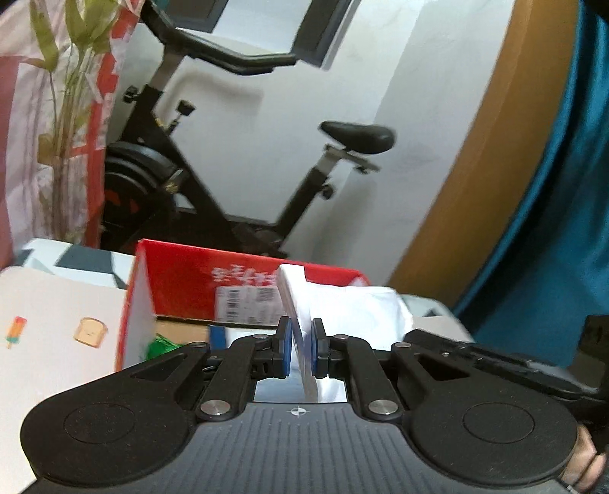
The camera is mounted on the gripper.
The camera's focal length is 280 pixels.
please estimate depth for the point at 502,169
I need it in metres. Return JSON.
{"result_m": 0.627}
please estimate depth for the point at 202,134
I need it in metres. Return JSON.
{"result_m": 0.973}
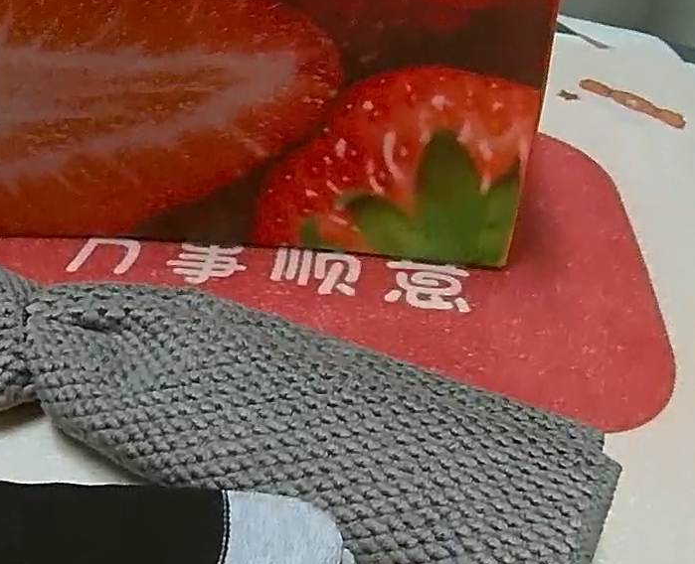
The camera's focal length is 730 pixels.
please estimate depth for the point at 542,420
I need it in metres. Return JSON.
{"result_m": 0.173}
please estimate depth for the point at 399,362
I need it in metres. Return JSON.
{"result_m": 0.189}
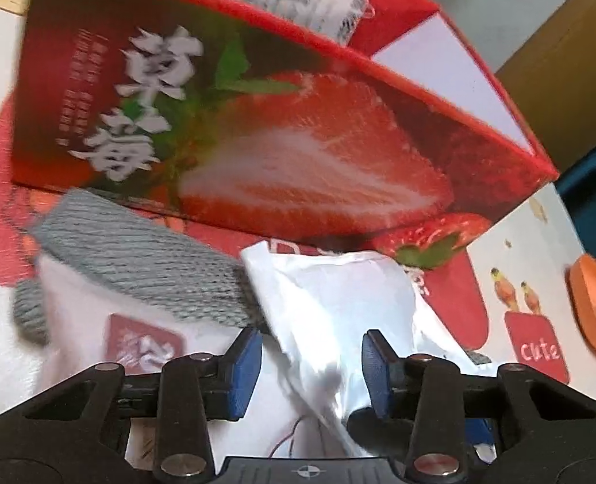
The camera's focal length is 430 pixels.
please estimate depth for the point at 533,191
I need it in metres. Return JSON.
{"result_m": 0.248}
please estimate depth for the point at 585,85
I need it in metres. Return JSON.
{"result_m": 0.663}
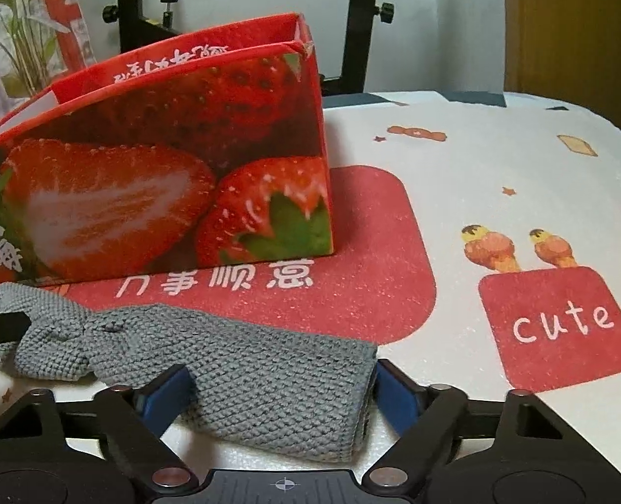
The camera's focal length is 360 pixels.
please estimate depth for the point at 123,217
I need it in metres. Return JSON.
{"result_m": 0.202}
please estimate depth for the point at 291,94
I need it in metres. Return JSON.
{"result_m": 0.159}
